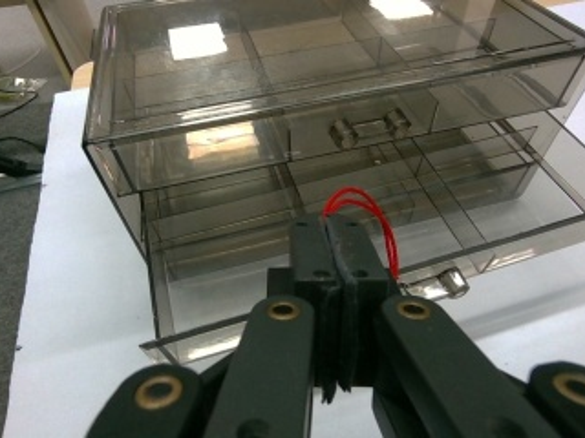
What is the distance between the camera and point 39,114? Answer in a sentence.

The image puts point 39,114 at a depth of 1.525 metres.

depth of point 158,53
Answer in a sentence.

Point 158,53 has a depth from the camera of 0.206 metres.

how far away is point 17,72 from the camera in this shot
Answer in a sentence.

Point 17,72 lies at roughly 1.720 metres from the camera.

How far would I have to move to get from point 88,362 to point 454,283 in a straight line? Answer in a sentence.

The segment joining point 88,362 and point 454,283 has a length of 0.182 metres.

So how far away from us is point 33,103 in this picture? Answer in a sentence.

In this image, the depth of point 33,103 is roughly 1.573 metres.

